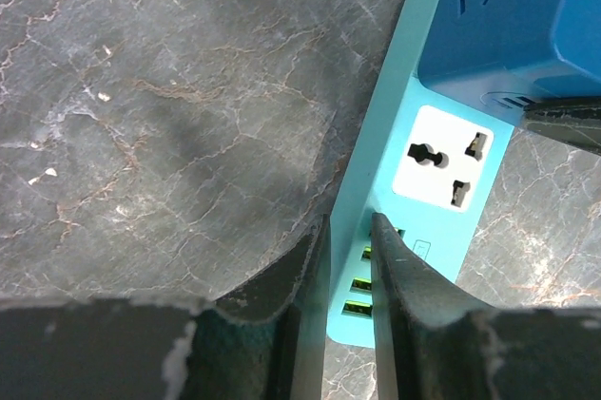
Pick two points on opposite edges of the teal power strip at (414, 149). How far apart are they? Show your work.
True size ~ 5.5 cm
Edge pixels: (361, 131), (495, 177)
Size in pixels = sqrt((495 - 361)**2 + (177 - 131)**2) = 142 px
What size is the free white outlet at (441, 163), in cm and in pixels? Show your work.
True size ~ 3.3 cm
Edge pixels: (427, 202), (458, 117)
Size in pixels = sqrt((458 - 427)**2 + (202 - 117)**2) = 90 px
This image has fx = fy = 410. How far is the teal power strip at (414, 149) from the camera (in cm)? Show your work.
Depth = focal length * true size / size in pixels = 410 * 5.5 / 142 = 15.9 cm
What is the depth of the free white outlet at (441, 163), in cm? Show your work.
Depth = focal length * true size / size in pixels = 410 * 3.3 / 90 = 15.0 cm
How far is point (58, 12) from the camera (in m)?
0.134
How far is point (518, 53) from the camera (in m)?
0.091
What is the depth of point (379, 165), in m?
0.144
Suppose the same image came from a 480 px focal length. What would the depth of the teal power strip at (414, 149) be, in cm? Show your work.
Depth = focal length * true size / size in pixels = 480 * 5.5 / 142 = 18.6 cm
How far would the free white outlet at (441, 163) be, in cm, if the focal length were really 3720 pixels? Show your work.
Depth = focal length * true size / size in pixels = 3720 * 3.3 / 90 = 136.4 cm
